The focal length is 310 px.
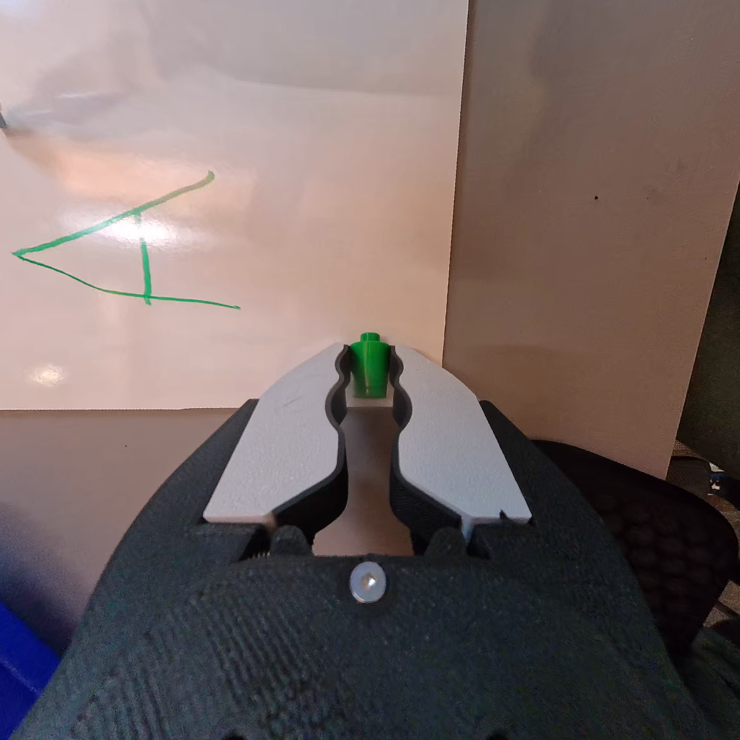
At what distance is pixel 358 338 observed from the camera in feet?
0.486

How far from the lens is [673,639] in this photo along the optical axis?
0.186 meters

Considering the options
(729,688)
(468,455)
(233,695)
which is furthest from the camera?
(729,688)

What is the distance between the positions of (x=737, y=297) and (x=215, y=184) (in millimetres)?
268

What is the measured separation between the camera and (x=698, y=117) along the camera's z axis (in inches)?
5.84

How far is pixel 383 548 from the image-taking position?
0.563 ft

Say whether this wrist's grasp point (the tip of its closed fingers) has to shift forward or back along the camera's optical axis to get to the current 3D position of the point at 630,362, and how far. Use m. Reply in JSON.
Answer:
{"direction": "forward", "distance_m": 0.024}

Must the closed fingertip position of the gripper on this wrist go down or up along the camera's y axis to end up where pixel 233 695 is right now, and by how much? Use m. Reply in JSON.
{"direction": "down", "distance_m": 0.050}

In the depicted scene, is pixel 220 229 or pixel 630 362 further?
pixel 630 362

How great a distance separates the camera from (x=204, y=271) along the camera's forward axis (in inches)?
5.30

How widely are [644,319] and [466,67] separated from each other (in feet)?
0.491

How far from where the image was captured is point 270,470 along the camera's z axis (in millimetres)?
73

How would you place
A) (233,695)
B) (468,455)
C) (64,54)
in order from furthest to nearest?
(64,54) → (468,455) → (233,695)

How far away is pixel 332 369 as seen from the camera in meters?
0.110

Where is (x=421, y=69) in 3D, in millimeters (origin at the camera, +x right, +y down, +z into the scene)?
(21, -126, 130)

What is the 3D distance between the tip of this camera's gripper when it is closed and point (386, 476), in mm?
69

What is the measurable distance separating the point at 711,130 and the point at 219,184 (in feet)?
0.762

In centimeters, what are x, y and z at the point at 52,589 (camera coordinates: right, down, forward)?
(-15.6, 10.8, 15.3)

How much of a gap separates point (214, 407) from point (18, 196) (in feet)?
0.361

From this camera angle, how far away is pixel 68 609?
0.511 ft

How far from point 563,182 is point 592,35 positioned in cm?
5.9

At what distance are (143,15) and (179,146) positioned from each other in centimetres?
4.4

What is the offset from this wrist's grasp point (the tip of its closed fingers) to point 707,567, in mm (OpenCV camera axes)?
(194, 122, 34)

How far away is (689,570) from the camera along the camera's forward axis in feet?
0.580

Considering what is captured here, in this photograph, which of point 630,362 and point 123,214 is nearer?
point 123,214

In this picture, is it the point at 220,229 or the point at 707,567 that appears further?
the point at 707,567

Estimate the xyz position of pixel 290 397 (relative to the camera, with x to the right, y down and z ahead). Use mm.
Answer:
(-24, 9, 96)
